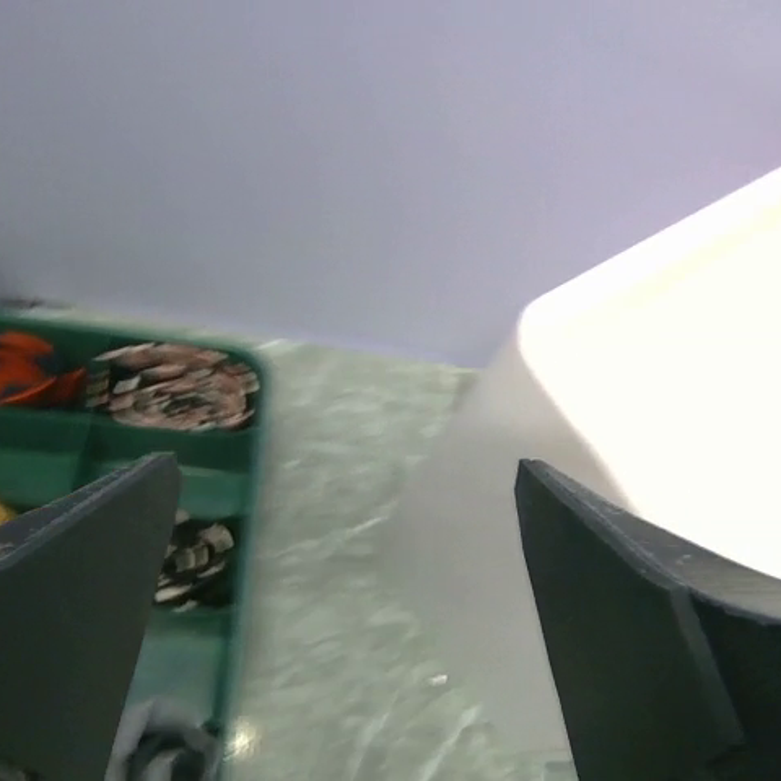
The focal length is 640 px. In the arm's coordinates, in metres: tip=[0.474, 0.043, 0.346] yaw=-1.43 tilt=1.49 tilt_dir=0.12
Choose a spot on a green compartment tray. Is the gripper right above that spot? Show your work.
Green compartment tray: pixel (31, 456)
Where the gripper would land: (249, 699)
Gap right in the picture ≈ -0.177 m
Gap up in the picture ≈ 0.152 m
Picture right, in the arm's axes = (cos(yaw), sin(yaw)) = (cos(-1.43), sin(-1.43)) = (0.140, -0.990)
Picture up, in the arm's axes = (-sin(yaw), cos(yaw)) = (0.990, 0.140)
Move = gap right × picture right + gap up × picture up = -0.177 × (0.140, -0.990) + 0.152 × (0.990, 0.140) = (0.126, 0.197) m
New position = tip + move = (0.474, 0.043) + (0.126, 0.197) = (0.600, 0.240) m
Length of the move = √(0.126² + 0.197²) = 0.234 m
Lined up (within 0.02 m)? 0.234 ≥ 0.02, so no
